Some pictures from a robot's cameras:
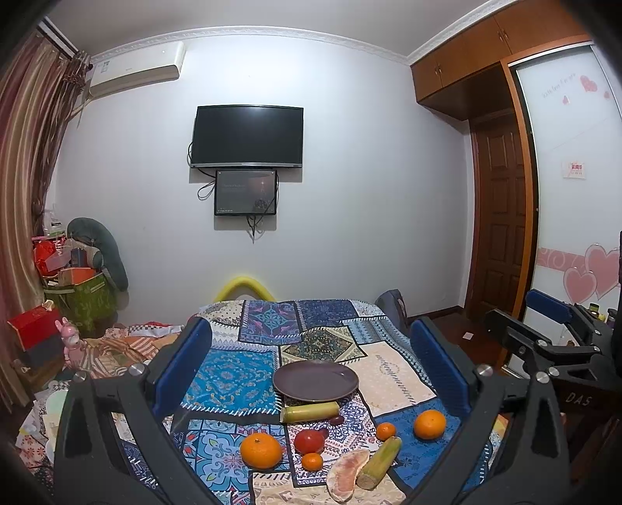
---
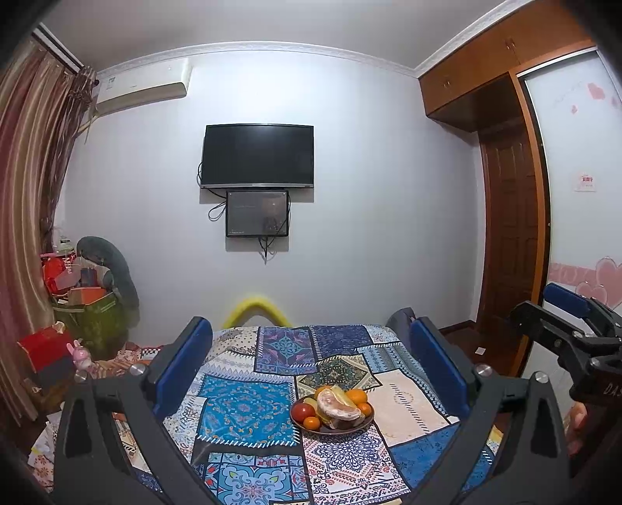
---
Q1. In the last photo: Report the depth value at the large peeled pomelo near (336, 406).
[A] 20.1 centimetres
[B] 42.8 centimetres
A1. B

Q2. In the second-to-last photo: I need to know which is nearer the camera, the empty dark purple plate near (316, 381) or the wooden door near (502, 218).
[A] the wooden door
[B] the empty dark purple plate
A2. B

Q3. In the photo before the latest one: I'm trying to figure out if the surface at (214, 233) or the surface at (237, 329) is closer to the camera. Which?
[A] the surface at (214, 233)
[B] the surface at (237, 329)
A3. B

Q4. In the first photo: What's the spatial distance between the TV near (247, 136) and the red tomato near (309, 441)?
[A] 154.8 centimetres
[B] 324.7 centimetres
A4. A

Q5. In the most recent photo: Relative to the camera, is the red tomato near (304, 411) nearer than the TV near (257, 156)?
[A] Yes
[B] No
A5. A

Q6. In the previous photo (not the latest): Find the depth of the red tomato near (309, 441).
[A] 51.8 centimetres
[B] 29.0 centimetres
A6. B

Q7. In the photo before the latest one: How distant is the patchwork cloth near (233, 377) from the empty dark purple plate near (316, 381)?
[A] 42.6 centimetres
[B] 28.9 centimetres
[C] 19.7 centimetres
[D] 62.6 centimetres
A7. C

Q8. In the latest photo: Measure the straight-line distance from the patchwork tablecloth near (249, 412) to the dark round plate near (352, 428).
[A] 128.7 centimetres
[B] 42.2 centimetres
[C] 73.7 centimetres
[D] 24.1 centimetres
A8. D

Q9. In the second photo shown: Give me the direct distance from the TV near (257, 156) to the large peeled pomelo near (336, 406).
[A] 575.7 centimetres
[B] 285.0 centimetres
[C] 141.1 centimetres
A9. C

